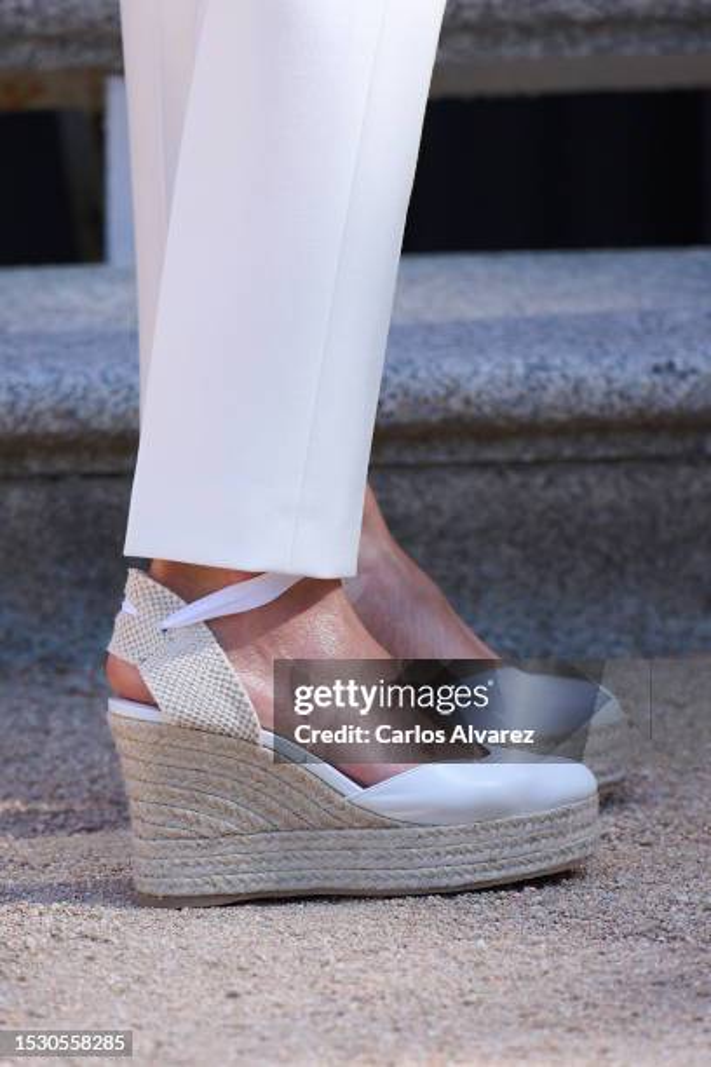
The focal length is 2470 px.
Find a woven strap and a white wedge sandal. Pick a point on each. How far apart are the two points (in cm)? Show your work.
Woven strap: at (182, 663), depth ≈ 123.1 cm
White wedge sandal: at (300, 801), depth ≈ 124.6 cm
Offset across the image ≈ 9.2 cm
Depth offset = 124.6 - 123.1 = 1.5 cm
Distance = √(offset across the image² + depth offset²) = √(9.2² + 1.5²) = 9.3 cm
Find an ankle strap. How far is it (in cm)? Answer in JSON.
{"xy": [229, 600], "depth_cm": 123.6}
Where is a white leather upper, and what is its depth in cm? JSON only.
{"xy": [478, 790], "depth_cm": 125.8}
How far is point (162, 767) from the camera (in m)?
1.238
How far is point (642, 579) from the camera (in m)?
1.692
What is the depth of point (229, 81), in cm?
119.5
